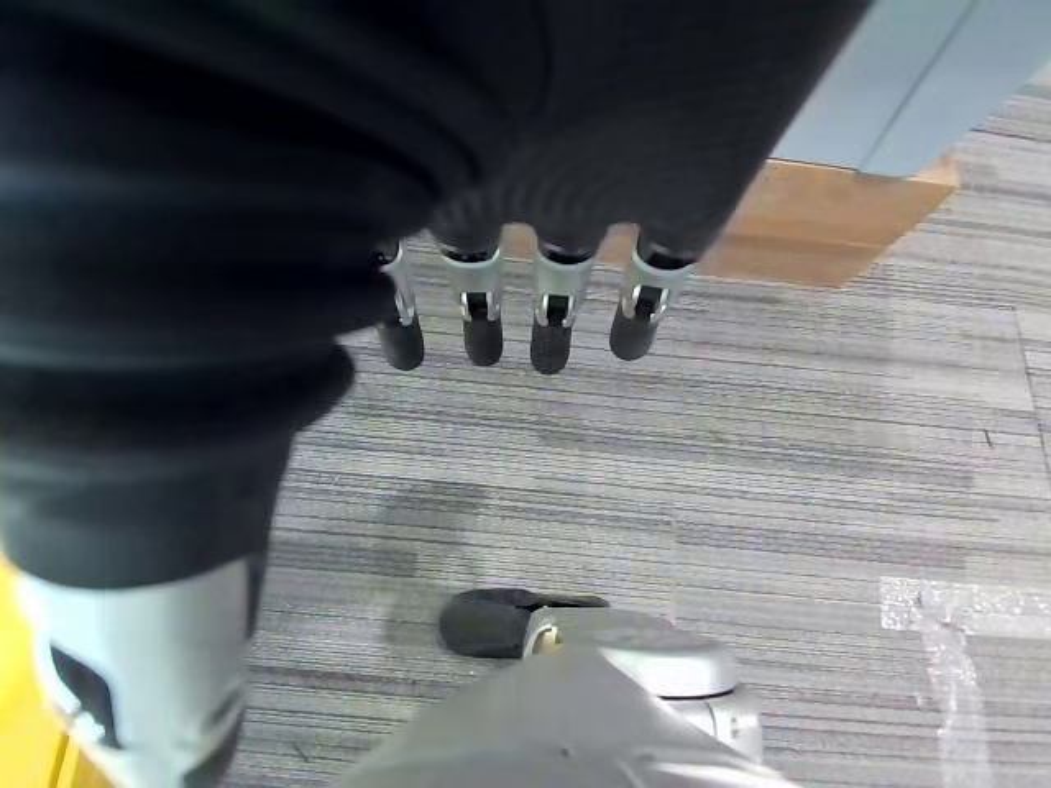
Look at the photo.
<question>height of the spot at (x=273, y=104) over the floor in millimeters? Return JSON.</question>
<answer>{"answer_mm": 567}</answer>
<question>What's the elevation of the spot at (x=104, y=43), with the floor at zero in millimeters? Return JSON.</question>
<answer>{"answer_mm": 576}</answer>
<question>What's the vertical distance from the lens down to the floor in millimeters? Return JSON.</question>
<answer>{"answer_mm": 604}</answer>
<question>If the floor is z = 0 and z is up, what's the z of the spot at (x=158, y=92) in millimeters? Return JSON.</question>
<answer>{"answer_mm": 573}</answer>
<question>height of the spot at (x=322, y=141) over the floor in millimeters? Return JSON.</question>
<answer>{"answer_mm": 562}</answer>
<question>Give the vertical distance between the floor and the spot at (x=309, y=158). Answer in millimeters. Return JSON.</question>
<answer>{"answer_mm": 562}</answer>
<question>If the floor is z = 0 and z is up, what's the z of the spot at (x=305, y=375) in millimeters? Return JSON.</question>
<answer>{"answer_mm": 546}</answer>
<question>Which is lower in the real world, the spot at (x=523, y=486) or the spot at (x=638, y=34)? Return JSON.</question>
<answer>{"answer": "spot at (x=523, y=486)"}</answer>
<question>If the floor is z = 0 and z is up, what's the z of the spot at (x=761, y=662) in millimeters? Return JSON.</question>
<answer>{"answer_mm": 0}</answer>
